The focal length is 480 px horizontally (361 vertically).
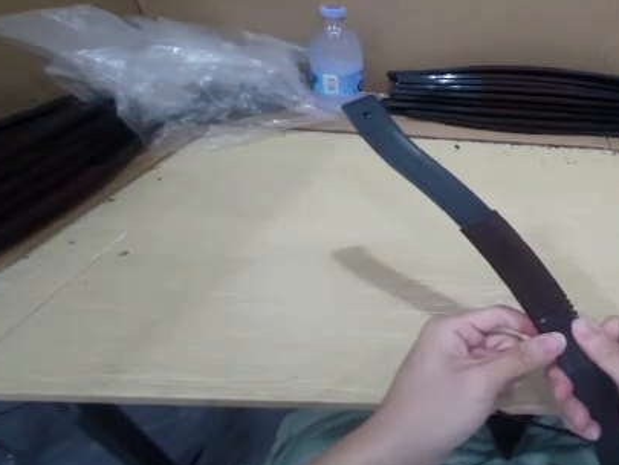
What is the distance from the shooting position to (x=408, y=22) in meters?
0.682

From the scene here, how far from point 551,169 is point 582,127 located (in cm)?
13.8

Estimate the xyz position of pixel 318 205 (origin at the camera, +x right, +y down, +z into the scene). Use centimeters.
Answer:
(0.8, -3.6, 55.2)

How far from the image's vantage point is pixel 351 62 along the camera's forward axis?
67.4 centimetres

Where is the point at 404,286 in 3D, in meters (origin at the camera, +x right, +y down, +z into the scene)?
(0.078, 0.063, 0.444)

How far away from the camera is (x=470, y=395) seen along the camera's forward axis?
281 millimetres

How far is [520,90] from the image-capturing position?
0.625 m

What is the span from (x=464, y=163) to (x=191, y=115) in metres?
0.365

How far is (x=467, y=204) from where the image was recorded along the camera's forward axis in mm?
302

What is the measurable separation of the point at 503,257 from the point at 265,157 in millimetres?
423

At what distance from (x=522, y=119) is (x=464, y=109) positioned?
0.086 m

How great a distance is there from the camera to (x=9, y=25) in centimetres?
64.9

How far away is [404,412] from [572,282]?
0.703 ft

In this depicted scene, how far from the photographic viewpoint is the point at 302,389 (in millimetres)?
392

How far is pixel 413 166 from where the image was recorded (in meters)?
0.315

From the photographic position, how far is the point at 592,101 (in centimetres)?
60.4

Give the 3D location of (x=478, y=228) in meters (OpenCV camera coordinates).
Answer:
(0.099, 0.001, 0.298)

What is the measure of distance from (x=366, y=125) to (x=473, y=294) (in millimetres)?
217
